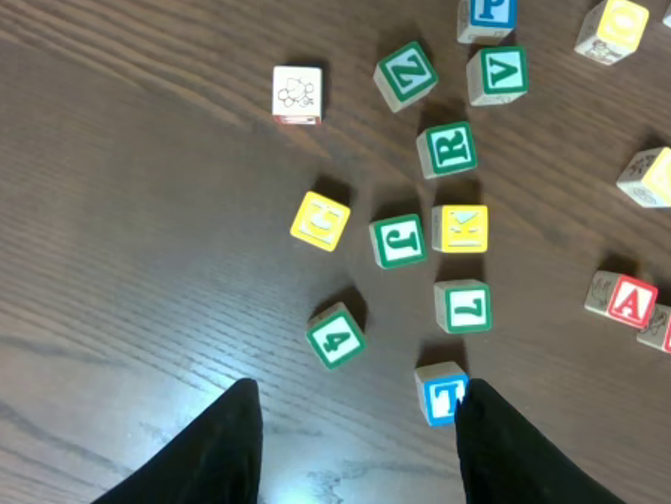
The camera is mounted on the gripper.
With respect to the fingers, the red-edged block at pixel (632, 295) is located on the right.
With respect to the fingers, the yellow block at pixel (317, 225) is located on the left.
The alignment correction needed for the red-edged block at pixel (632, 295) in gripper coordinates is 185 millimeters right and 106 millimeters down.
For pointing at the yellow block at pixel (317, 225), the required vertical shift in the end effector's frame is down.
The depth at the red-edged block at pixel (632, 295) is 322 millimeters.
